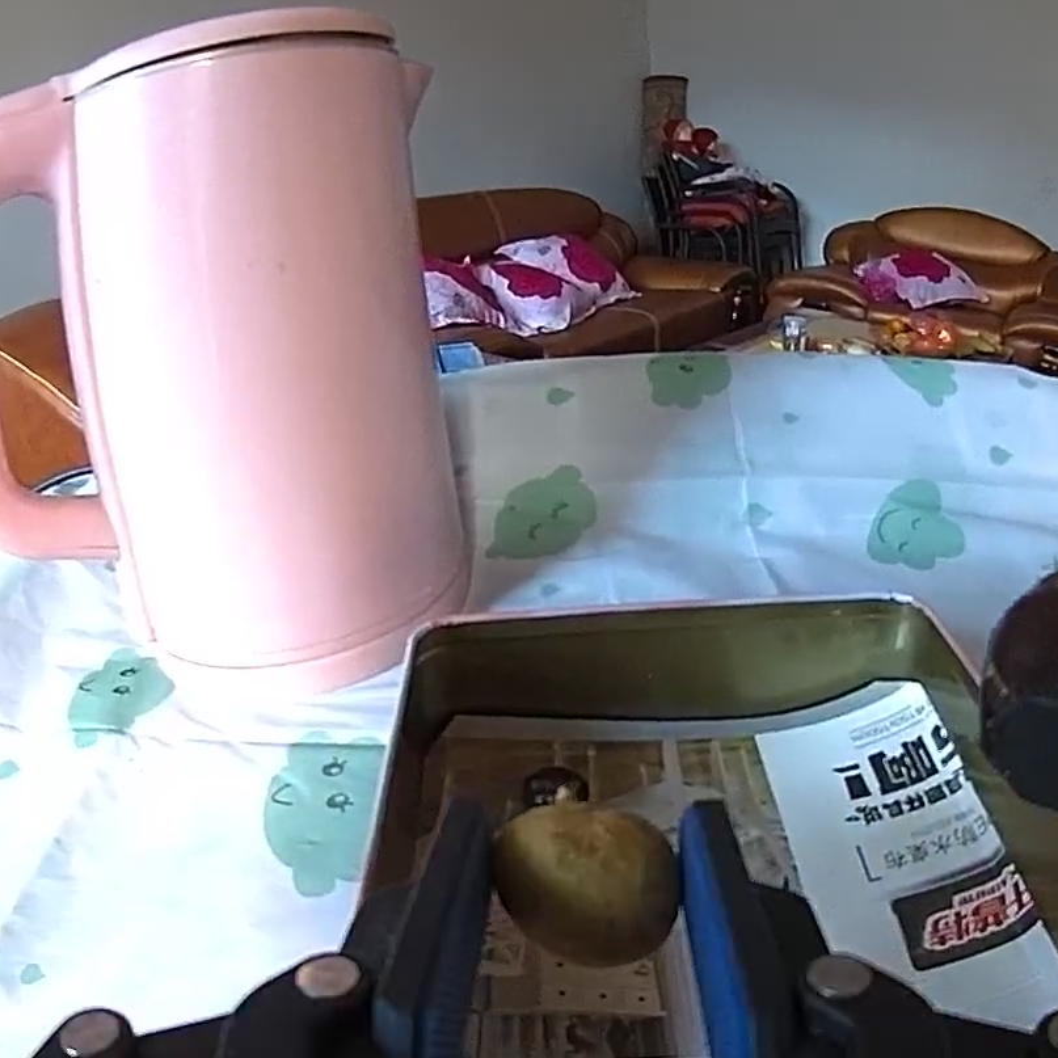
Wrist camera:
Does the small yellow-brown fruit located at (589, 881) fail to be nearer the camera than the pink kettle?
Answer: no
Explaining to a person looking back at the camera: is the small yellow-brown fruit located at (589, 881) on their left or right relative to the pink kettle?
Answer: left
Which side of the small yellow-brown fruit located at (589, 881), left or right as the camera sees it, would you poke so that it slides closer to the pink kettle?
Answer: right
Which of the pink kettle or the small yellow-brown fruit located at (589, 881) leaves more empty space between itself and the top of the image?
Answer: the small yellow-brown fruit
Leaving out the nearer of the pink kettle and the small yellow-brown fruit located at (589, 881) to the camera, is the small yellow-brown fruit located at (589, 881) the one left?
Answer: no
